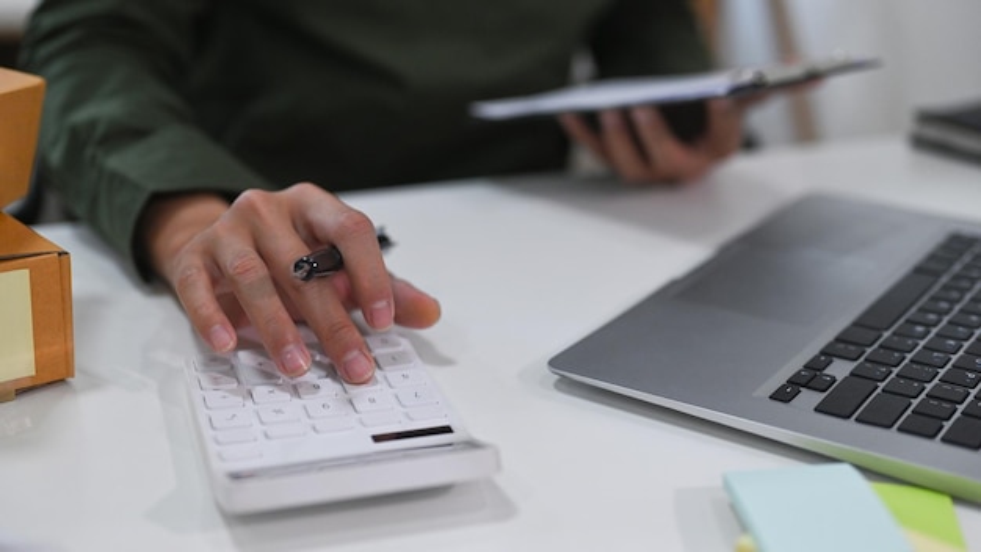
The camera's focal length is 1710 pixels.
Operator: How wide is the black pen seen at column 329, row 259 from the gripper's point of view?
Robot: 1.1 cm
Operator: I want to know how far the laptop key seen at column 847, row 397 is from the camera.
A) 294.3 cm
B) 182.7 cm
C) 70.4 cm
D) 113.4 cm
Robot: C
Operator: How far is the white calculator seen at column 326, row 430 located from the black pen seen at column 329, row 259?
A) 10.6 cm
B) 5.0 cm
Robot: A
